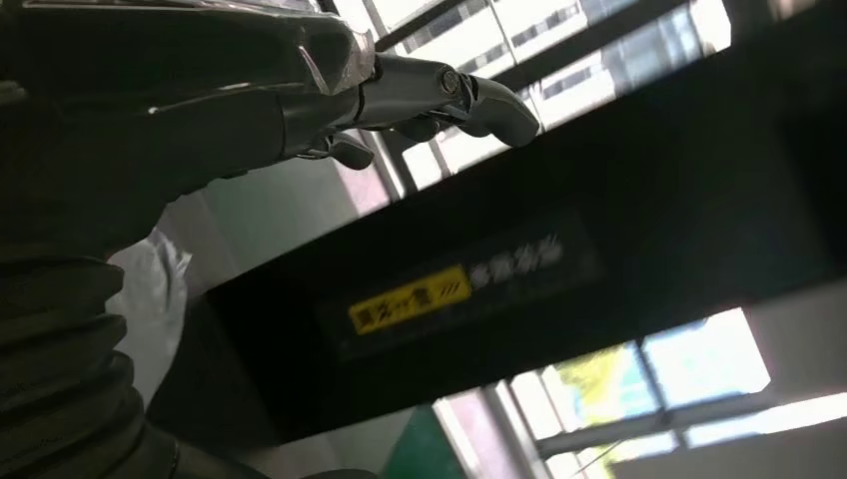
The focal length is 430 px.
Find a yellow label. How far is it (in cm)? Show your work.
Pixel: (442, 288)
Edges: (404, 286), (416, 316)
Apparent span = sqrt((416 - 404)^2 + (316 - 286)^2) = 32 px
Real span: about 2.4 cm
Distance = focal length * real span / apparent span = 430 * 2.4 / 32 = 32.2 cm
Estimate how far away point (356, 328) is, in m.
0.336
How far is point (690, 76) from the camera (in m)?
0.244
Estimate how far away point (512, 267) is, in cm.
29.5
